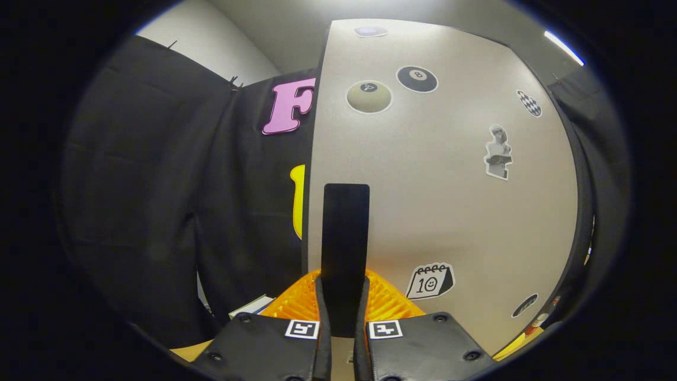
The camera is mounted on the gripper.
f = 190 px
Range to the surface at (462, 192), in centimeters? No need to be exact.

15 centimeters

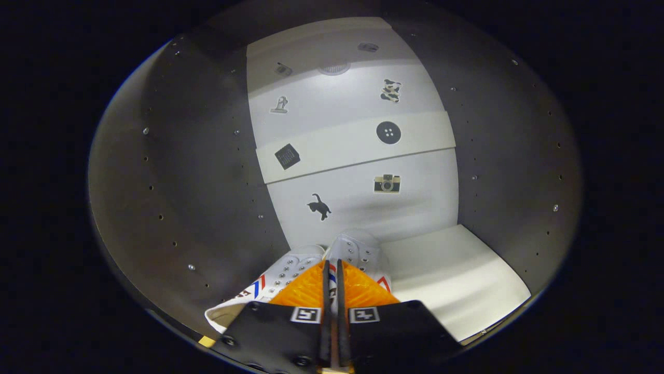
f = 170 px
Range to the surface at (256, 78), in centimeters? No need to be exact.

23 centimeters

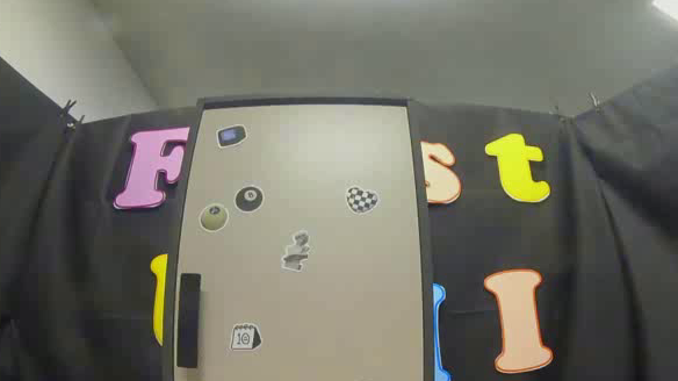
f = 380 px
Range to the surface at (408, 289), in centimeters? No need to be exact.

49 centimeters

